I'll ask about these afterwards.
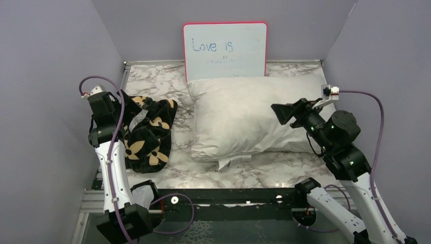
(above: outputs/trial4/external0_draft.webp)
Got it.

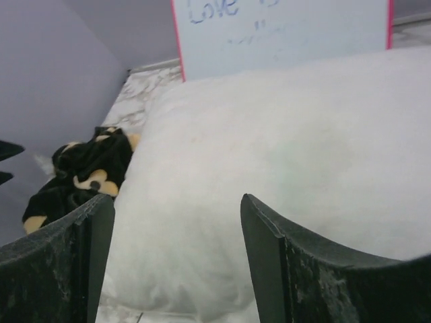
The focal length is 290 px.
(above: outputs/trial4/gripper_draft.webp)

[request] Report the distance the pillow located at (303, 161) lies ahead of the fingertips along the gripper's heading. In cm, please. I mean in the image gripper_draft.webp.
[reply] roughly 8.8 centimetres
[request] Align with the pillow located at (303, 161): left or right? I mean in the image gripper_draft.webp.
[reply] right
